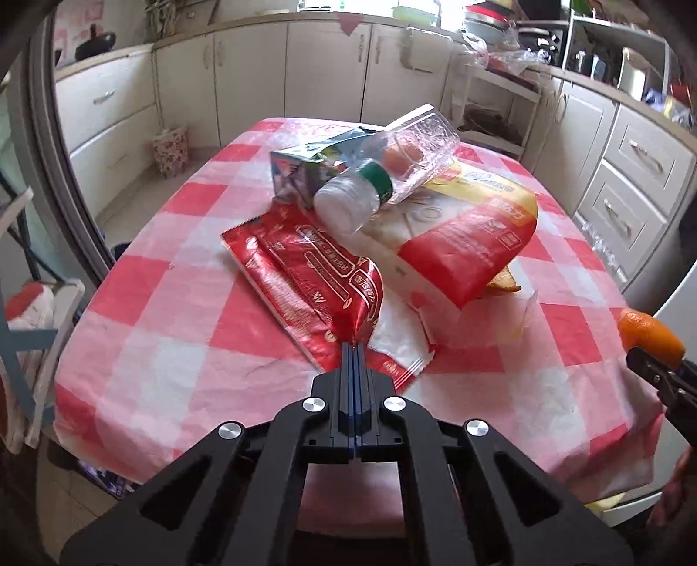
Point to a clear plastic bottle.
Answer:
[379,174]

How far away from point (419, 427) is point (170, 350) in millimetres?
126

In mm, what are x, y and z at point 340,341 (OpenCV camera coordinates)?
(-3, 29, 131)

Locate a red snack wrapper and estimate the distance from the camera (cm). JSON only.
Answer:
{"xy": [314, 279], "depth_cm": 15.3}

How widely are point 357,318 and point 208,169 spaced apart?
0.257 m

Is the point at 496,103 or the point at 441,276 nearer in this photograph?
the point at 441,276

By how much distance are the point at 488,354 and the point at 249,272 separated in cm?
15.1

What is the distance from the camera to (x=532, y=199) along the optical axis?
0.135 m

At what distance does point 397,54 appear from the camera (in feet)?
2.793

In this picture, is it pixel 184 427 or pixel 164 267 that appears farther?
pixel 164 267

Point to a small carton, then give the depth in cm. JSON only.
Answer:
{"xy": [296, 170], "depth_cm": 19.5}

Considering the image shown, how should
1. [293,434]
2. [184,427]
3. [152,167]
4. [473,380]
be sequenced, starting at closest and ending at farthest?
[293,434] < [184,427] < [473,380] < [152,167]

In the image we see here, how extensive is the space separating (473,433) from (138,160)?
5.185 ft

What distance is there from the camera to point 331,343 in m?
0.131

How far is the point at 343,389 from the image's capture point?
91 mm

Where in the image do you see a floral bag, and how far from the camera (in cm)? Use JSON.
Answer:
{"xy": [171, 148], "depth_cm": 101.5}

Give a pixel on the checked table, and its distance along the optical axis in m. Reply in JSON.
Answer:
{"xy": [174, 331], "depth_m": 0.126}

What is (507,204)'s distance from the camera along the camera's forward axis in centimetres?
13.9

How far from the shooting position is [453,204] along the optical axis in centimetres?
15.9

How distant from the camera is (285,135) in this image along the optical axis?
34.6 cm

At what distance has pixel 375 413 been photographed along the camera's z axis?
8.0 centimetres

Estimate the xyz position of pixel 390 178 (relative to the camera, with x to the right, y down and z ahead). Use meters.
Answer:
(0.033, -0.078, 0.188)
